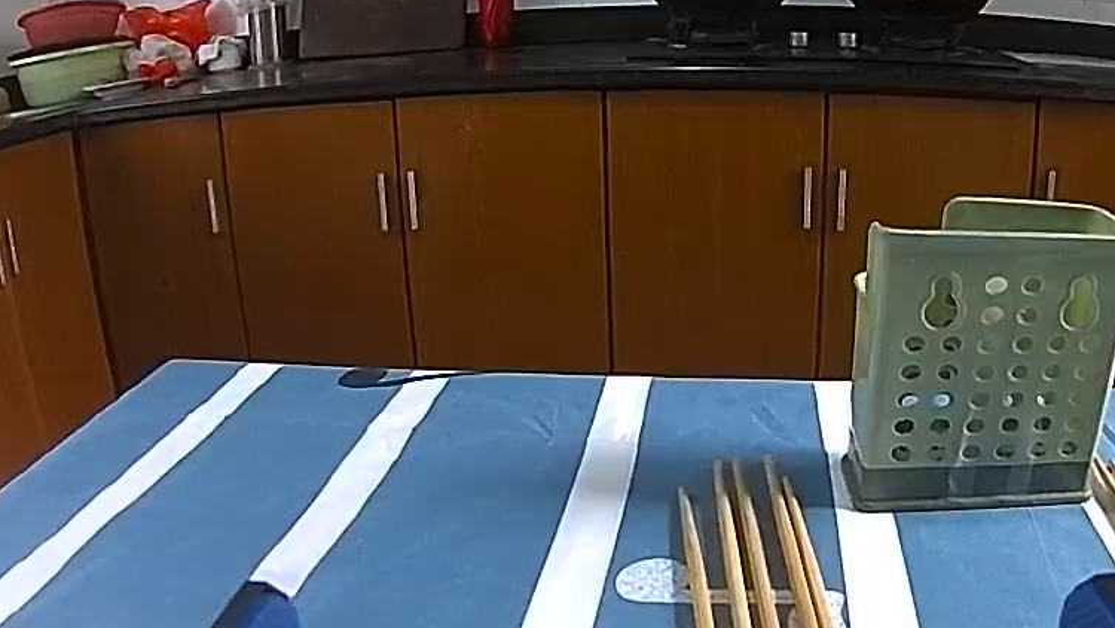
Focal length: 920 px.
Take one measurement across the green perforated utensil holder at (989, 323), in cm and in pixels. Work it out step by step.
Real size: about 15.2 cm
Opposite edges: (985, 504), (1002, 200)
Apparent size = sqrt((1002 - 985)^2 + (504 - 200)^2) = 304 px
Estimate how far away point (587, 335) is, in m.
1.639
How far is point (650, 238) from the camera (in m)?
1.569
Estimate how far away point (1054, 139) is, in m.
1.467
